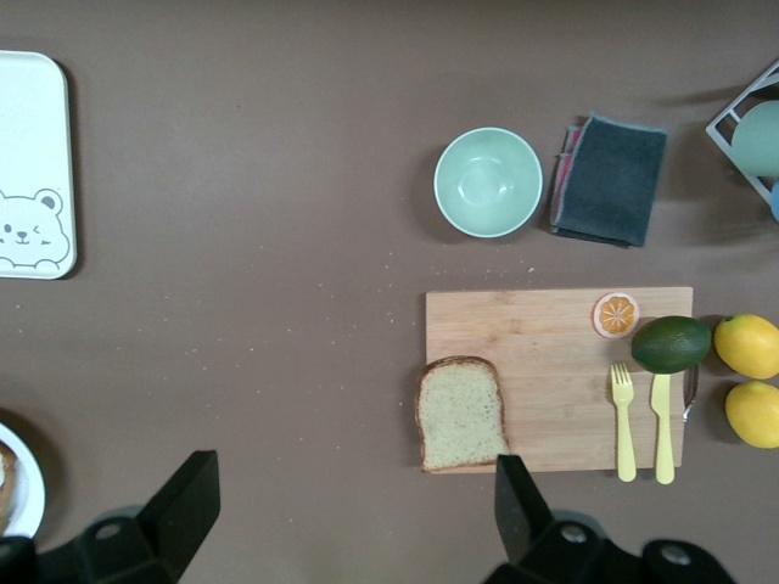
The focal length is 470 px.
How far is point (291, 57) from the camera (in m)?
0.556
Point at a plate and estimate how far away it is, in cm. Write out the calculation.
Pixel: (37, 177)
Endpoints: (37, 54), (37, 278)
Apparent size = 278 - 54 = 224 px
Actual size ~ 26.7 cm
Depth = focal length * actual size / apparent size = 470 * 26.7 / 224 = 56.0 cm
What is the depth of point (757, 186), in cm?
56.0
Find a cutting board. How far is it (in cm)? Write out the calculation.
Pixel: (544, 347)
Endpoints: (558, 290), (562, 470)
Apparent size = sqrt((562 - 558)**2 + (470 - 290)**2) = 180 px
Actual size ~ 23.6 cm
Depth = focal length * actual size / apparent size = 470 * 23.6 / 180 = 61.6 cm
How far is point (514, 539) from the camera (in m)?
0.125
